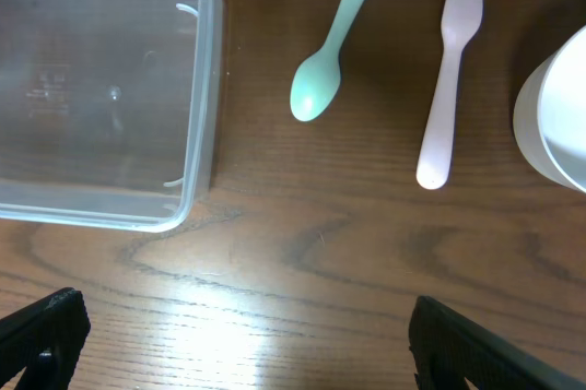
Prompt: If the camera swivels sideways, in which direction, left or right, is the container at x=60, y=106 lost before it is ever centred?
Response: right

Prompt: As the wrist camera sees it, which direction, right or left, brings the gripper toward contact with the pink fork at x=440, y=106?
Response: right

